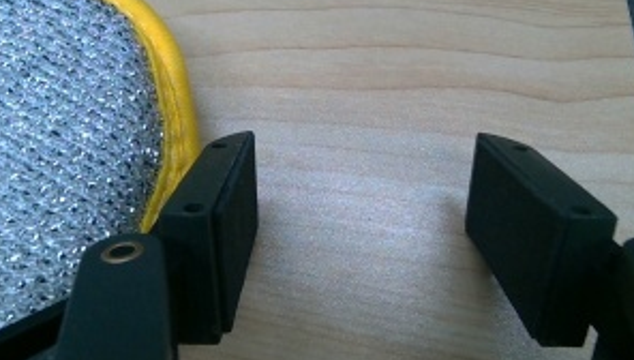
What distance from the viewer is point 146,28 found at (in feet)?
0.357

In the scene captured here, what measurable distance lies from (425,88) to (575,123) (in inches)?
1.59

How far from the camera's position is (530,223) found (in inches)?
2.90

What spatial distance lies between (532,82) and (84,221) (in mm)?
115

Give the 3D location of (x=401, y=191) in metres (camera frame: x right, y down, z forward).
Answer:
(0.021, 0.003, 0.114)

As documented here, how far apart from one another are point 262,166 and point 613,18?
0.379 ft

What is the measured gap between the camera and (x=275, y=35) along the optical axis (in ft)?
0.444

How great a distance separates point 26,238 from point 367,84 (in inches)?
3.43

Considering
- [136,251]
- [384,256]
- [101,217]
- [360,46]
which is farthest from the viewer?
[360,46]

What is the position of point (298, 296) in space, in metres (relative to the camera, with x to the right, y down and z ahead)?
(-0.004, 0.026, 0.105)

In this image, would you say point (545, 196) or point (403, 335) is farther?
point (403, 335)

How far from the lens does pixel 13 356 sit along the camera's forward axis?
0.059m

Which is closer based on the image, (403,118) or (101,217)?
(101,217)

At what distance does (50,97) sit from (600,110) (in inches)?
5.25

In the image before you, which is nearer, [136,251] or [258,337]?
[136,251]

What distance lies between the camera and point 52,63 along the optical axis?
95 mm

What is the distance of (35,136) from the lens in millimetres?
88

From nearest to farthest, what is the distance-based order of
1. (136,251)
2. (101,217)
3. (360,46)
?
(136,251)
(101,217)
(360,46)

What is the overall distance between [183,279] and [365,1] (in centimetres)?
10.6

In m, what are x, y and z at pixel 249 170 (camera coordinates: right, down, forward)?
(-0.013, -0.002, 0.088)

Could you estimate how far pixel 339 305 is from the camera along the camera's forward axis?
0.340 feet

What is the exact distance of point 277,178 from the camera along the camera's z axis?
11.6 cm

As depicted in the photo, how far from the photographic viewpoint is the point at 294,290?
0.345 feet
